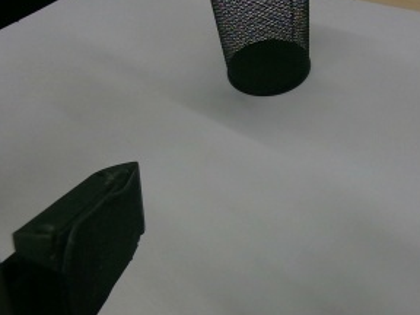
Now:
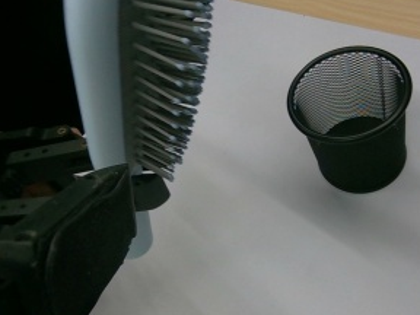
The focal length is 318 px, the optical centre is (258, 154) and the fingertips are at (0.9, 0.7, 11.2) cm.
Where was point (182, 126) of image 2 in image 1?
out of view
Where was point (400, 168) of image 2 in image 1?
[304, 77]
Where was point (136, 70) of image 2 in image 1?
out of view
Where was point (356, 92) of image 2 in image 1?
[267, 18]
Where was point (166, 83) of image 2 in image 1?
out of view
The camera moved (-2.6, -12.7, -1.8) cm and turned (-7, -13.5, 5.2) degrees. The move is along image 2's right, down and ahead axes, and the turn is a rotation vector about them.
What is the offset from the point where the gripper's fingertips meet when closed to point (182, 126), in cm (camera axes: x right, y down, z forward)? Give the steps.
Match in image 1: out of view, so can't triangulate
Estimated depth ≈ 12.9 cm
Right of the camera = (x - centre x) × depth / focal length = (182 - 258) × 12.9 / 318 = -3.1 cm
Down from the camera = (y - centre y) × depth / focal length = (126 - 154) × 12.9 / 318 = -1.1 cm
Offset = (right, down, depth) - fingertips = (-3.1, -1.1, 12.9) - (0.9, 0.7, 11.2) = (-4.0, -1.8, 1.7) cm
If I closed now, would that point be between the fingertips? no
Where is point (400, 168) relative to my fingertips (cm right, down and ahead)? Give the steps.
Match in image 1: (304, 77)
Lens distortion: small
Corrected for the turn = (304, 77) rotated by (7, 13.5, -5.2) degrees = (378, 20)
Disparity in y = 20 - 168 = -148 px
Pixels from centre = 20 - 154 = -134 px
Depth = (focal length × move down - pixels from centre × move ahead) / disparity = (318 × (-12.7) - (-134) × (-1.8)) / (-148) = (-4038.6 - 241.2) / (-148) = -4279.8 / (-148) = 28.9 cm
Right of the camera = (x - centre x) × depth / focal length = (400 - 258) × 28.9 / 318 = 12.9 cm
Down from the camera = (y - centre y) × depth / focal length = (168 - 154) × 28.9 / 318 = 1.3 cm
Offset = (right, down, depth) - fingertips = (12.9, 1.3, 28.9) - (0.9, 0.7, 11.2) = (12.0, 0.6, 17.7) cm
If I closed now, would that point be between the fingertips? no
